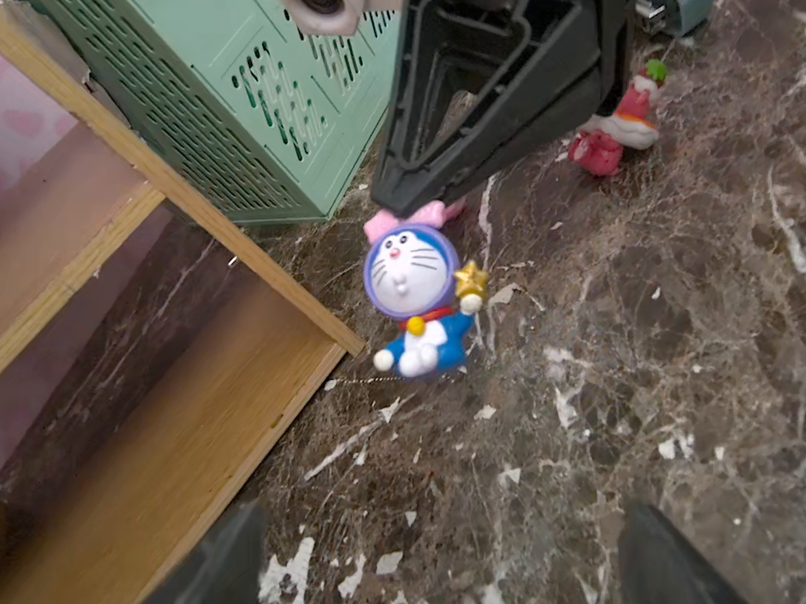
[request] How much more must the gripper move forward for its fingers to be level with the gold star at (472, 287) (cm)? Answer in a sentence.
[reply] The approach-axis offset between the TCP and the gold star at (472, 287) is 6.4 cm.
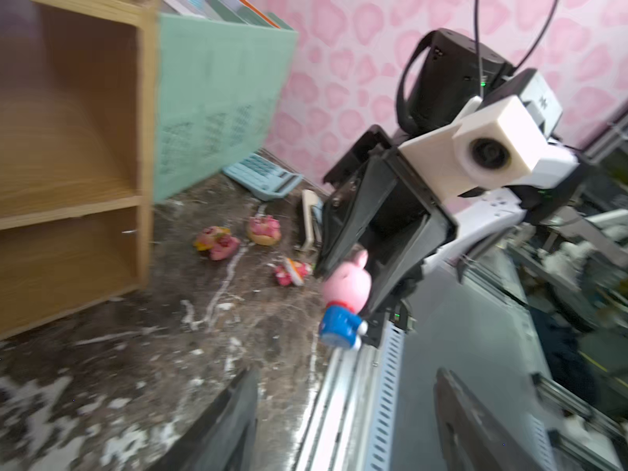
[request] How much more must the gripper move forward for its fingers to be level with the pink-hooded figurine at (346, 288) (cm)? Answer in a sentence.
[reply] The approach-axis offset between the TCP and the pink-hooded figurine at (346, 288) is 5.3 cm.
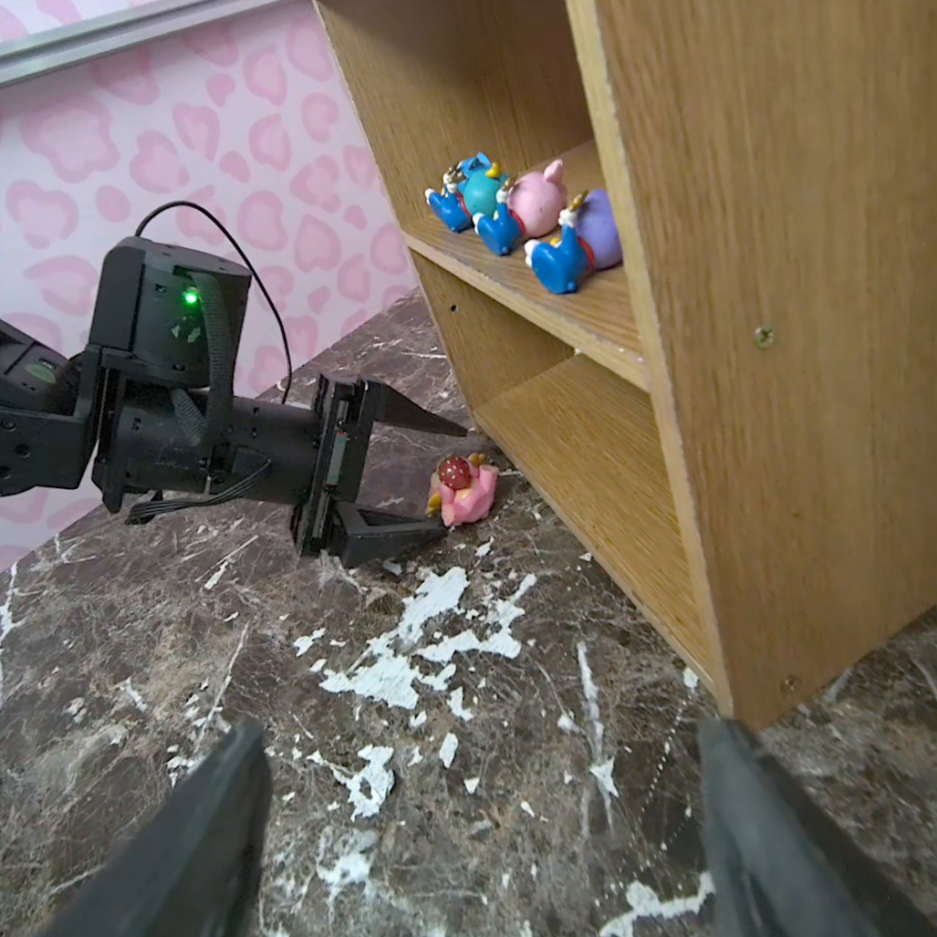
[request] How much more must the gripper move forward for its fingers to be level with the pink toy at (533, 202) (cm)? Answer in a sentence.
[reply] The approach-axis offset between the TCP and the pink toy at (533, 202) is 24.8 cm.
